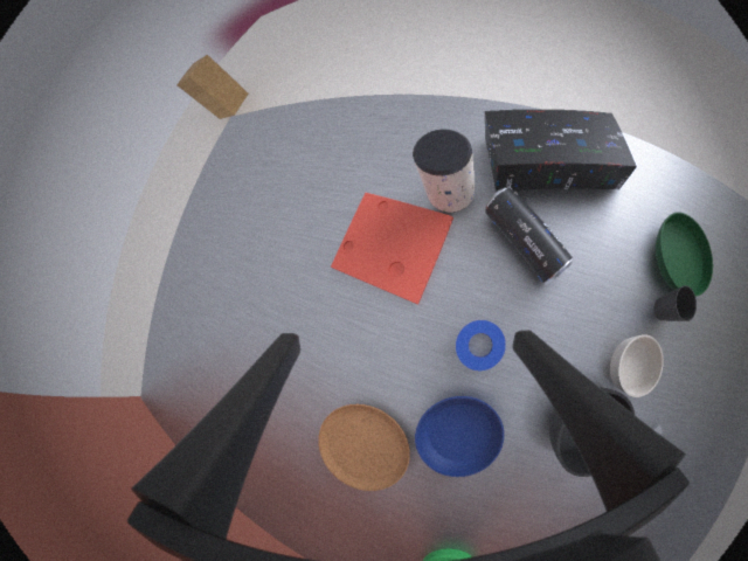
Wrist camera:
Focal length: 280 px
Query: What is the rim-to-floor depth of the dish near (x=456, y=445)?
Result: 20mm
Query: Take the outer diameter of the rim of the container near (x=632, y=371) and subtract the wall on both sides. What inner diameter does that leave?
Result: 78mm
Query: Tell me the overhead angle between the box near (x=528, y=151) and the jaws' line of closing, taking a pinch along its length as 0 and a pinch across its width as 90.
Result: 1 degree
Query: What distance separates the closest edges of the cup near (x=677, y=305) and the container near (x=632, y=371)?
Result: 38mm
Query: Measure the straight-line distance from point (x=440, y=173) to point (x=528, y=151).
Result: 138mm
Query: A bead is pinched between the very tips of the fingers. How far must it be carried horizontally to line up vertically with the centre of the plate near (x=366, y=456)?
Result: 215mm
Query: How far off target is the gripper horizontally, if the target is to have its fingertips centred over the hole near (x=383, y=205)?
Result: 231mm
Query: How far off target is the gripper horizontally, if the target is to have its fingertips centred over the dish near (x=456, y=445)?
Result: 133mm
